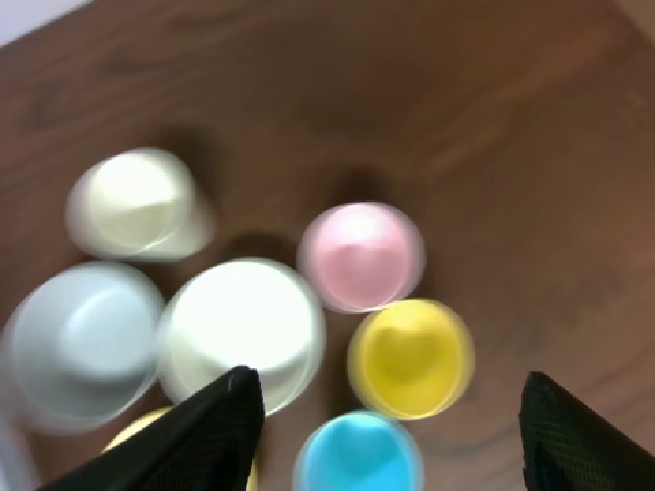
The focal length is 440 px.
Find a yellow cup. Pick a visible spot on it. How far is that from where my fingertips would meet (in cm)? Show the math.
Where the fingertips would meet: at (383, 406), depth ≈ 9.5 cm
Yellow cup: at (411, 347), depth ≈ 37.4 cm
Ahead = object depth - fingertip depth = 37.4 - 9.5 = 27.9 cm
Right of the fingertips ≈ 2.3 cm
Down from the fingertips ≈ 5.2 cm
Straight-line distance = √(ahead² + right² + down²) = √(27.9² + 2.3² + 5.2²) = 28.5 cm
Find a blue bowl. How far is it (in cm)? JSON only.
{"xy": [359, 452], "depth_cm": 35.8}
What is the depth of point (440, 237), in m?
0.397
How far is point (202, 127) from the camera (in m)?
0.422
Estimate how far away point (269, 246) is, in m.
0.397
